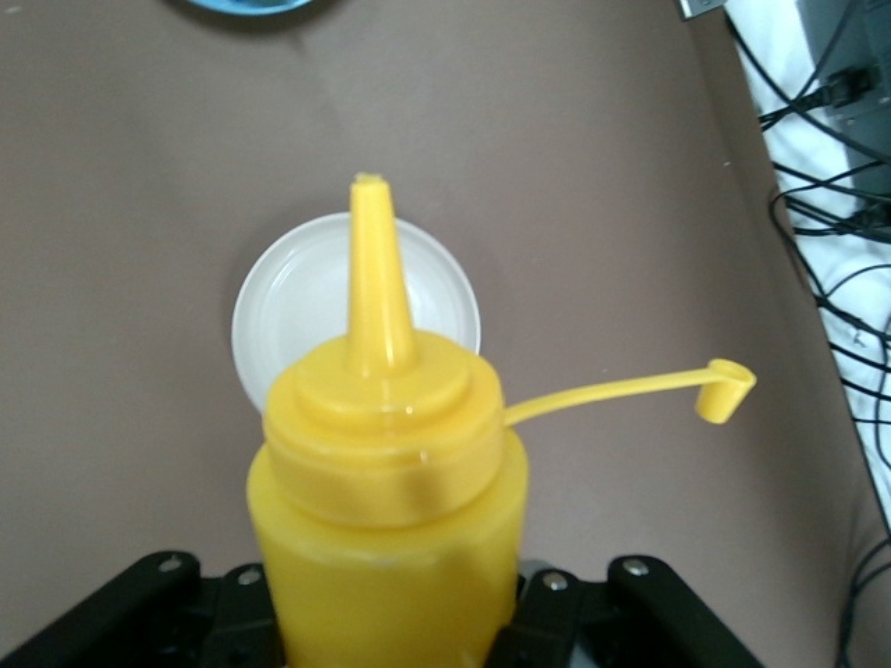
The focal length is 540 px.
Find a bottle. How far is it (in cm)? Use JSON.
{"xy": [387, 476], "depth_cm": 8.3}
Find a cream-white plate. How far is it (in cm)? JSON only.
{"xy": [293, 298], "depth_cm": 43.8}
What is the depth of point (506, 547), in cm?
9.6
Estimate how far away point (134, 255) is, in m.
0.422
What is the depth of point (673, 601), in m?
0.104
